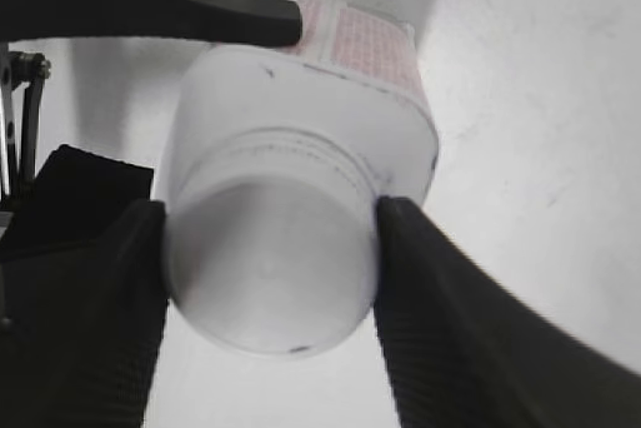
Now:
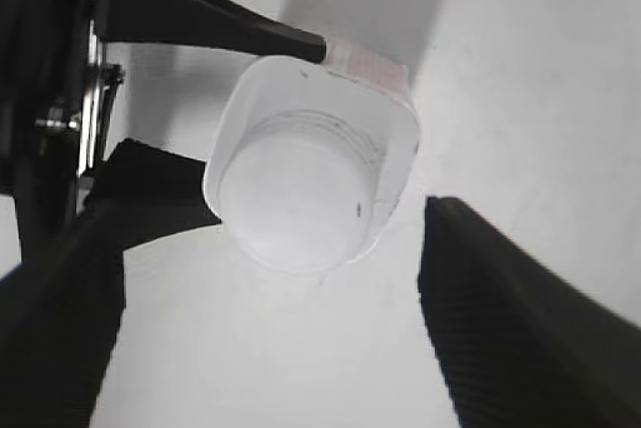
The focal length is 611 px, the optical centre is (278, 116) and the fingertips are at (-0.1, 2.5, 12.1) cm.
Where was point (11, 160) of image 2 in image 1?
out of view
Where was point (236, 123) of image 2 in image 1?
[179, 152]
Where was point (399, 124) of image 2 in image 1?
[407, 134]
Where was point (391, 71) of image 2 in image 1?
[393, 45]
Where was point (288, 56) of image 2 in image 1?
[247, 46]
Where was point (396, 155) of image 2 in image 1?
[407, 179]
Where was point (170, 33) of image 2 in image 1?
[80, 24]
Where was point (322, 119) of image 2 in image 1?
[300, 139]
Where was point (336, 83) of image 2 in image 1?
[316, 80]
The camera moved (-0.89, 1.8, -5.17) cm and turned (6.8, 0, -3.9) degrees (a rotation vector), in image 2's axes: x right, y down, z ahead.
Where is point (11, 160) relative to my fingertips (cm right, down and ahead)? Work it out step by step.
Same point in image 1: out of view, so can't triangulate
Depth ≈ 17.6 cm
Right of the camera = (x - centre x) * depth / focal length = (11 - 278) * 17.6 / 611 = -7.7 cm
Down from the camera = (y - centre y) * depth / focal length = (160 - 116) * 17.6 / 611 = 1.3 cm
Offset = (right, down, depth) - fingertips = (-7.7, 1.3, 17.6) - (-0.1, 2.5, 12.1) = (-7.6, -1.2, 5.5) cm
Between the fingers? no
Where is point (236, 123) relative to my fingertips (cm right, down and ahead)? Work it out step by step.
Same point in image 1: (179, 152)
Lens distortion: small
Without the rotation = (179, 152) rotated by (-6.8, 0, 3.9) degrees = (173, 219)
Parallax in y = 219 - 123 = 96 px
Pixels from centre = 219 - 116 = 103 px
Depth = (focal length * move down - pixels from centre * move ahead) / parallax = (611 * 1.8 - 103 * (-5.17)) / 96 = (1099.8 - (-532.51)) / 96 = 1632.31 / 96 = 17.0 cm
Right of the camera = (x - centre x) * depth / focal length = (236 - 278) * 17.0 / 611 = -1.2 cm
Down from the camera = (y - centre y) * depth / focal length = (123 - 116) * 17.0 / 611 = 0.2 cm
Offset = (right, down, depth) - fingertips = (-1.2, 0.2, 17.0) - (-0.1, 2.5, 12.1) = (-1.1, -2.3, 4.9) cm
Between the fingers? no
